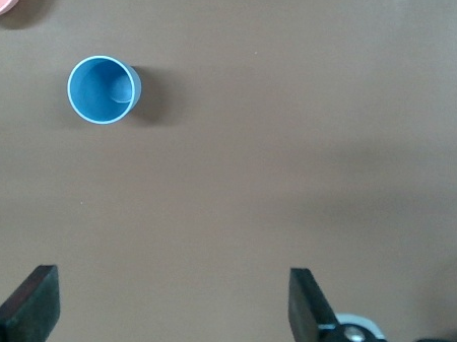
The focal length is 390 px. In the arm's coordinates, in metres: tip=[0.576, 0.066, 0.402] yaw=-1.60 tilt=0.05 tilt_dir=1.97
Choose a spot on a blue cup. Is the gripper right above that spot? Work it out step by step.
Blue cup: pixel (105, 86)
Where the gripper would land: (205, 138)
Error right in the image ≈ -0.138 m
Error up in the image ≈ 0.075 m
Image right, in the arm's axes = (cos(yaw), sin(yaw)) = (cos(-1.60), sin(-1.60)) = (-0.029, -1.000)
Image up, in the arm's axes = (-sin(yaw), cos(yaw)) = (1.000, -0.029)
Move = error right * image right + error up * image up = -0.138 * (-0.029, -1.000) + 0.075 * (1.000, -0.029) = (0.079, 0.136) m
Goal = tip + move = (0.576, 0.066) + (0.079, 0.136) = (0.655, 0.202) m
Distance to move = sqrt(0.079^2 + 0.136^2) = 0.157 m
Lined up (within 0.02 m)? 0.157 >= 0.02, so no
